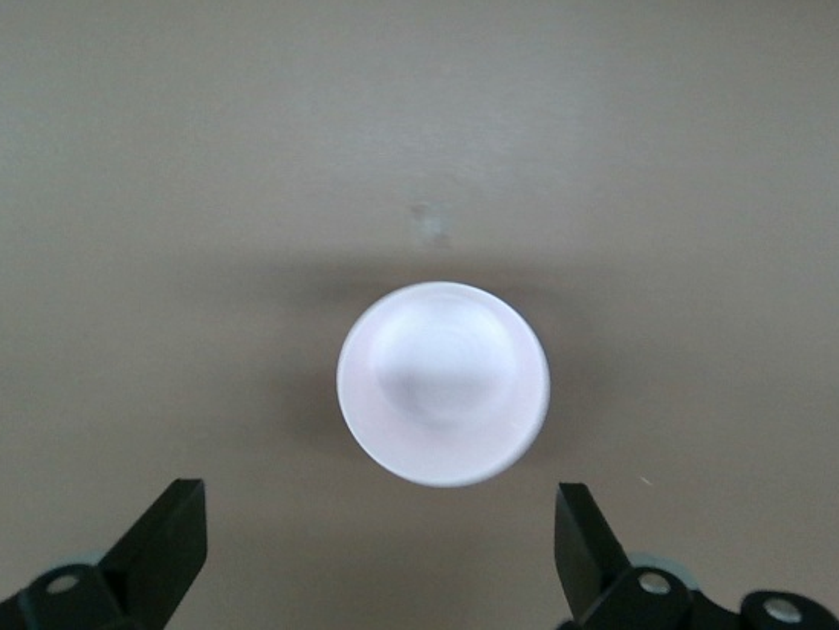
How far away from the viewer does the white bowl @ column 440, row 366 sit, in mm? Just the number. 390
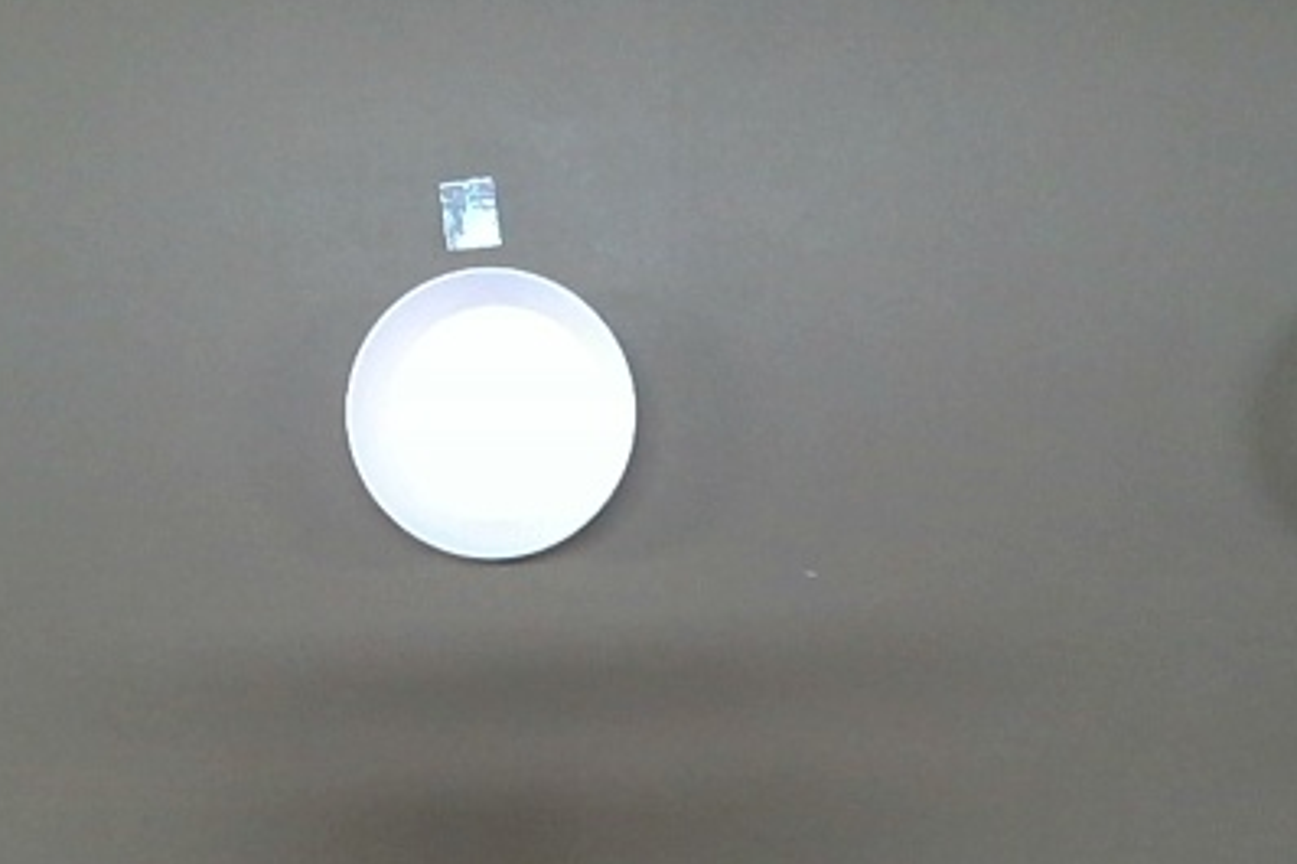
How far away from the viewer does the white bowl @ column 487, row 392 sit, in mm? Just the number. 564
